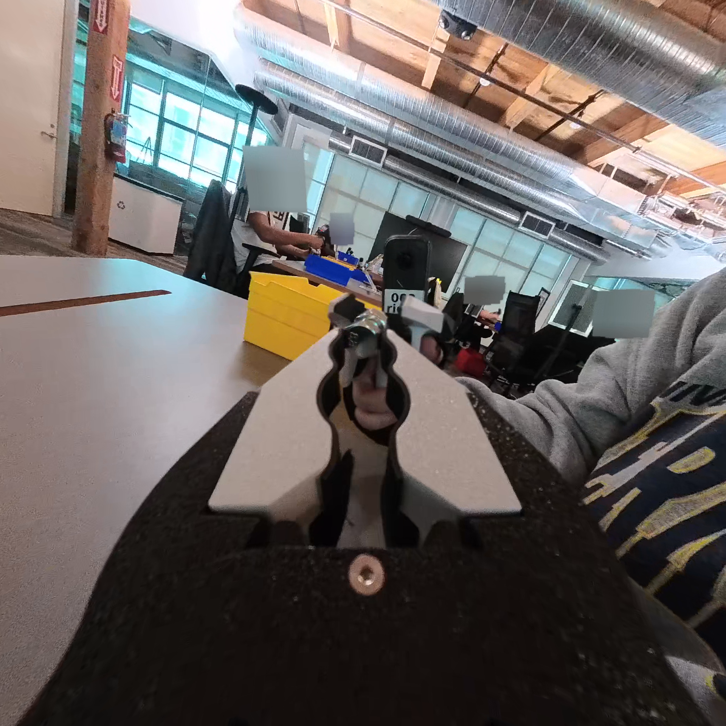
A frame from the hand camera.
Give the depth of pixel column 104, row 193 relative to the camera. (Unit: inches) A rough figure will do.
110 inches

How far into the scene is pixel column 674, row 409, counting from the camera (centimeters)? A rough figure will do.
27 centimeters

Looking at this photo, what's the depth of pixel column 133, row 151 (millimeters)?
4508 millimeters

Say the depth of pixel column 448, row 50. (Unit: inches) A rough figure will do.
140 inches

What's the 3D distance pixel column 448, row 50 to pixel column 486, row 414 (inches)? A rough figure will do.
202 inches

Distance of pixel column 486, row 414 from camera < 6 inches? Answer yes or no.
Yes

